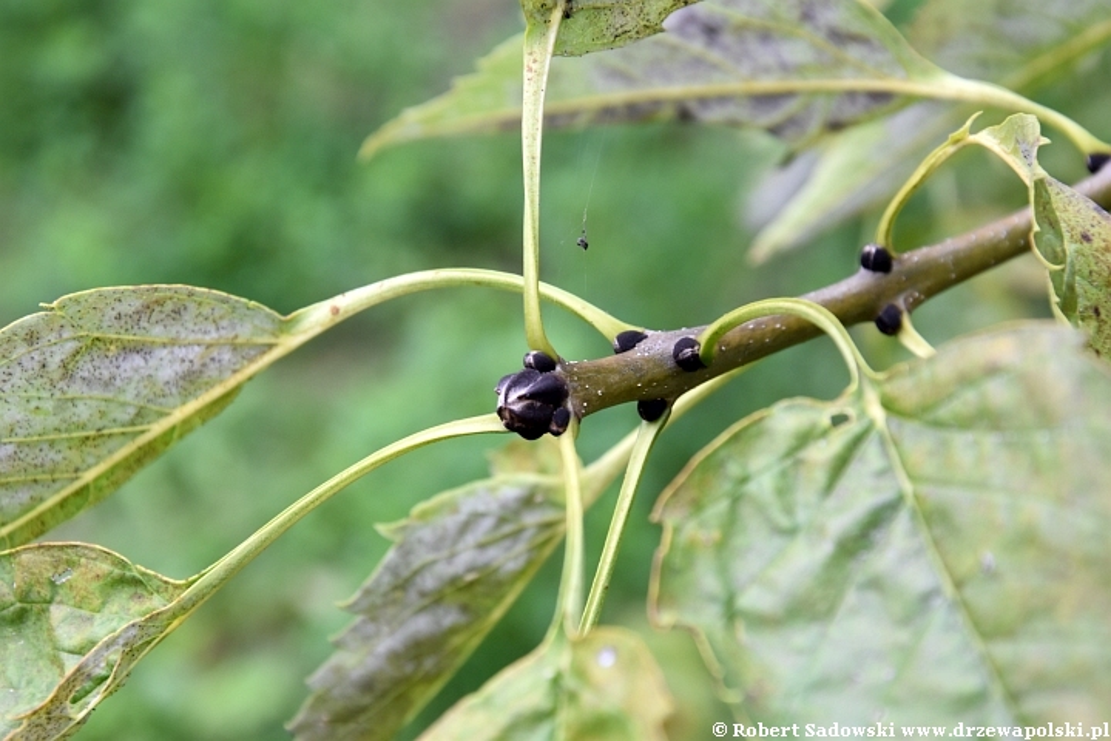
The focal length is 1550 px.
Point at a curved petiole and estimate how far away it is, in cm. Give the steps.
Position in the image: (442, 280)
Opposite edges: (290, 314), (633, 326)
Apparent size = sqrt((633 - 290)^2 + (326 - 314)^2) = 343 px
Actual size ≈ 5.3 cm
Distance = focal length * actual size / apparent size = 1550 * 5.3 / 343 = 24.0 cm
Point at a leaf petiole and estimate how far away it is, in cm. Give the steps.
Position in the image: (315, 500)
Opposite edges: (176, 602), (494, 414)
Apparent size = sqrt((494 - 176)^2 + (602 - 414)^2) = 369 px
Actual size ≈ 5.3 cm
Distance = focal length * actual size / apparent size = 1550 * 5.3 / 369 = 22.3 cm
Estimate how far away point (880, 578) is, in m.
0.195
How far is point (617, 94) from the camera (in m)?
0.310
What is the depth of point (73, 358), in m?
0.237
